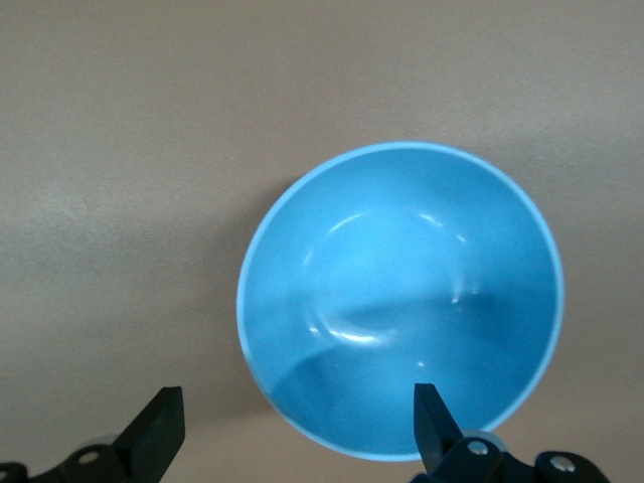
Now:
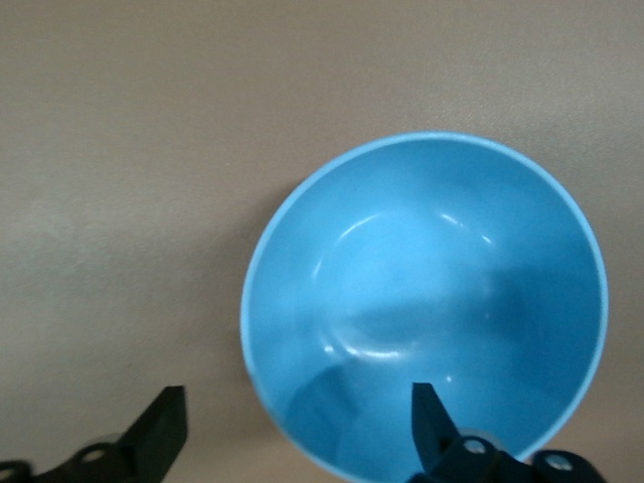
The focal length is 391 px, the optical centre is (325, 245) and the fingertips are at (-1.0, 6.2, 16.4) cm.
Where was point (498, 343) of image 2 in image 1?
[468, 334]
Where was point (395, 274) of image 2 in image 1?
[379, 267]
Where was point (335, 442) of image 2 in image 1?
[319, 415]
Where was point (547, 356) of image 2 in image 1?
[509, 348]
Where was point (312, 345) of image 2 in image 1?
[301, 327]
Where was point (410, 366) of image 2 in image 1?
[387, 351]
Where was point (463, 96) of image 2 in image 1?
[451, 107]
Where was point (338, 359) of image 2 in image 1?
[323, 342]
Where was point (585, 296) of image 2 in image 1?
[544, 299]
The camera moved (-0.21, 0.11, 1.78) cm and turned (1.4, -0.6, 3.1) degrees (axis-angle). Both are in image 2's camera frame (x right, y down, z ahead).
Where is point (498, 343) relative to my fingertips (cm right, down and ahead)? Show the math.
Match in image 1: (468, 334)
Lens distortion: small
With the camera's turn undone = (468, 334) rotated by (-1.4, 0.6, -3.1) degrees = (478, 336)
Parallax in x = 478 - 498 = -20 px
Pixels from centre = 478 - 325 = 153 px
Depth = (focal length × move right - pixels from centre × move ahead) / parallax = (391 × (-0.21) - 153 × 1.78) / (-20) = (-82.11 - 272.34) / (-20) = -354.45 / (-20) = 17.7 cm
Right of the camera = (x - centre x) × depth / focal length = (498 - 325) × 17.7 / 391 = 7.8 cm
Down from the camera = (y - centre y) × depth / focal length = (343 - 245) × 17.7 / 391 = 4.4 cm
Offset = (right, down, depth) - fingertips = (7.8, 4.4, 17.7) - (-1.0, 6.2, 16.4) = (8.8, -1.8, 1.3) cm
Would closing now pinch that exact spot? no
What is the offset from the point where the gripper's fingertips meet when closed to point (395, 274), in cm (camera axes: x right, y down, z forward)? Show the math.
Match in image 1: (379, 267)
Lens distortion: small
With the camera's turn undone = (379, 267) rotated by (-1.4, 0.6, -3.1) degrees = (385, 274)
Parallax in x = 385 - 395 = -10 px
Pixels from centre = 385 - 325 = 60 px
Depth = (focal length × move right - pixels from centre × move ahead) / parallax = (391 × (-0.21) - 60 × 1.78) / (-10) = (-82.11 - 106.8) / (-10) = -188.91 / (-10) = 18.9 cm
Right of the camera = (x - centre x) × depth / focal length = (395 - 325) × 18.9 / 391 = 3.4 cm
Down from the camera = (y - centre y) × depth / focal length = (274 - 245) × 18.9 / 391 = 1.4 cm
Offset = (right, down, depth) - fingertips = (3.4, 1.4, 18.9) - (-1.0, 6.2, 16.4) = (4.4, -4.8, 2.5) cm
Would closing now pinch that exact spot? no
